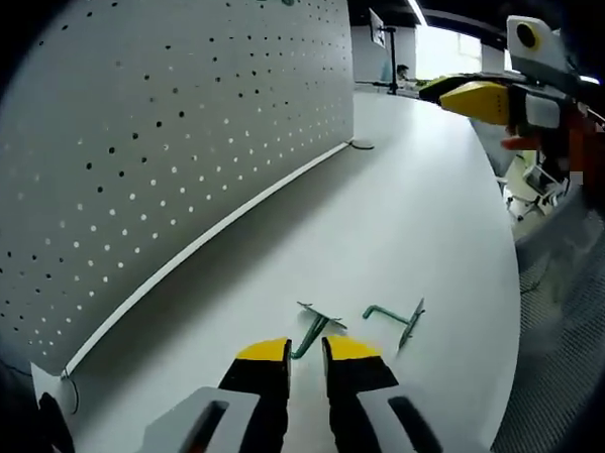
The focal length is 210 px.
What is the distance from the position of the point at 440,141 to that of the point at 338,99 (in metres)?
0.349

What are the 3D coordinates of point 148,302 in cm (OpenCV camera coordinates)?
(-17.0, 8.1, 18.0)

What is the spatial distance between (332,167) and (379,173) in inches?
3.25

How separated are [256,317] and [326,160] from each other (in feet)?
1.032

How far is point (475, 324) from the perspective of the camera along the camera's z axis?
0.429 ft

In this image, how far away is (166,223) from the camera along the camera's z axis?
0.644ft

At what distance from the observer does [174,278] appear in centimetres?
20.5

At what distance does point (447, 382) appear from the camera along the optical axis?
0.330 feet

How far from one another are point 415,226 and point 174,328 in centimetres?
28.8

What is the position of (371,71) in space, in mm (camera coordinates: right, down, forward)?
(1564, -3628, 3809)

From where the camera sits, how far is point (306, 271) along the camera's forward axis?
7.95 inches

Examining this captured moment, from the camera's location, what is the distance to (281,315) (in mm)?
168

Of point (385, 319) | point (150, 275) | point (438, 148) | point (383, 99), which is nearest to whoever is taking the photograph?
point (385, 319)

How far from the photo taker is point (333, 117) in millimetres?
377

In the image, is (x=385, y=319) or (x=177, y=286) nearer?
(x=385, y=319)

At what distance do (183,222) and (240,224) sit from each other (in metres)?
0.076

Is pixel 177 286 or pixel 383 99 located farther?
pixel 383 99

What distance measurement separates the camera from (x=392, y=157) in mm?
394

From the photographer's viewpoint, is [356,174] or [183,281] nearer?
[183,281]

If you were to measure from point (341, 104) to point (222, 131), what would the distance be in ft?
0.909

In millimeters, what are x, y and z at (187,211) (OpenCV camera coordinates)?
(-128, -18, 215)

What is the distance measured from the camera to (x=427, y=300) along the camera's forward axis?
0.528 feet

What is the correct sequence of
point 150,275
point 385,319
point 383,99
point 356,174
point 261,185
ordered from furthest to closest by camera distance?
point 383,99
point 356,174
point 261,185
point 150,275
point 385,319
